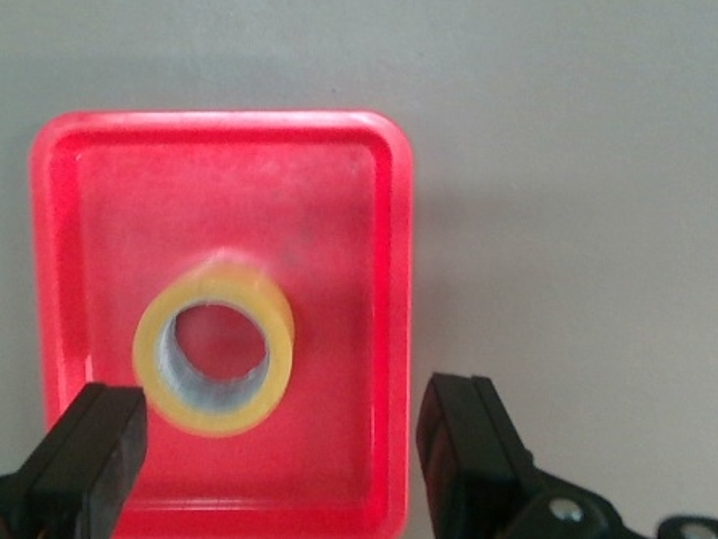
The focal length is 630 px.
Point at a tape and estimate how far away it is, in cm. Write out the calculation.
Position in the image: (199, 404)
Endpoints: (212, 262), (212, 434)
Size in the image = 434 - 262 = 172 px
Actual size ≈ 12.0 cm
Distance from the camera = focal length · actual size / size in the image = 630 · 12.0 / 172 = 44.0 cm
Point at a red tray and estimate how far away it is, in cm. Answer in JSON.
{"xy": [141, 194], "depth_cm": 46.0}
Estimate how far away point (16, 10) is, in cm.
44.4
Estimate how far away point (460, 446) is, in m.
0.18
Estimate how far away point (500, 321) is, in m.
0.47
